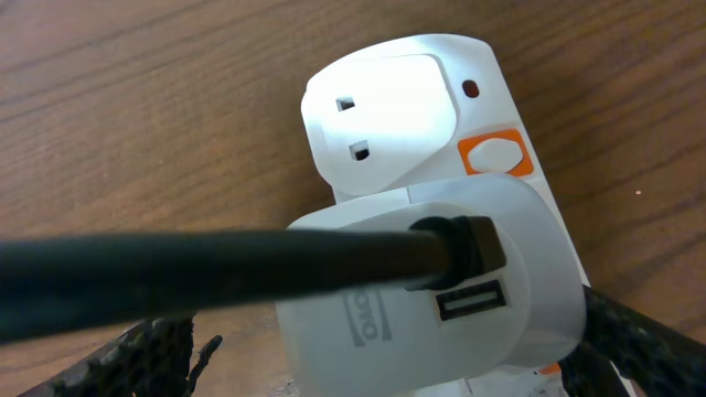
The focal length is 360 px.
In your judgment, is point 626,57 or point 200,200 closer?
point 626,57

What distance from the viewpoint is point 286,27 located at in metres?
0.164

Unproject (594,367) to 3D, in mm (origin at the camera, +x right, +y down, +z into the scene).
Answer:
(46, 32, 66)

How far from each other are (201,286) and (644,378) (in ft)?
0.246

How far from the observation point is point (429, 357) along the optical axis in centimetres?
7.2

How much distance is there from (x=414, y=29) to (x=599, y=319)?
12.5 cm

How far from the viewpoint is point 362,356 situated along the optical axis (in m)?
0.074

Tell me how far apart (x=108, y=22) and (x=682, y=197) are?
0.268 meters

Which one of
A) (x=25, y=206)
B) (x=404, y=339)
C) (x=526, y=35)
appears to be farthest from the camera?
(x=25, y=206)

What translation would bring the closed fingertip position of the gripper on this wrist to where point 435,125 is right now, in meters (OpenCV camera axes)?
(0.027, -0.057, 0.016)

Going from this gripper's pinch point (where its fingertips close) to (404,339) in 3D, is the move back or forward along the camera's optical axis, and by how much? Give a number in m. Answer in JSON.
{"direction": "back", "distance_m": 0.022}

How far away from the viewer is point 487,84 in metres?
0.116

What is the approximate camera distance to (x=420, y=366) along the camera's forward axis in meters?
0.072

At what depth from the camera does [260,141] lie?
157 mm

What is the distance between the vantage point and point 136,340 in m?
0.075

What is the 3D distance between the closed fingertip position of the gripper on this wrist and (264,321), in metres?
0.061

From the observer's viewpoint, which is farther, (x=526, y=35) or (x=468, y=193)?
(x=526, y=35)

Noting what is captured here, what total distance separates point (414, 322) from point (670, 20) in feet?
0.474

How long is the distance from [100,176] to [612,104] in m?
0.223

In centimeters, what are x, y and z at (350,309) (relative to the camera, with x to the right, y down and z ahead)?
(0.0, 2.4, 7.6)

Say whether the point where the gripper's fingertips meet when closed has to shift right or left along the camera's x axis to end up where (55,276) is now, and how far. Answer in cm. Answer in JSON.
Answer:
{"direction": "left", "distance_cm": 2.2}

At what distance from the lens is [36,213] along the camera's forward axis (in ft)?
0.592

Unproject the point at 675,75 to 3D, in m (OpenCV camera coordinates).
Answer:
(0.113, -0.042, 0.123)

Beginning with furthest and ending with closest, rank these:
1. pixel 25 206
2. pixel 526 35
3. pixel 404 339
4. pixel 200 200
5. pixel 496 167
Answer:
pixel 25 206
pixel 200 200
pixel 526 35
pixel 496 167
pixel 404 339

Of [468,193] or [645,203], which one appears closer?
[468,193]

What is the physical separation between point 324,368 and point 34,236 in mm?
184

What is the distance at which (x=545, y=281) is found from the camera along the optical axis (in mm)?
71
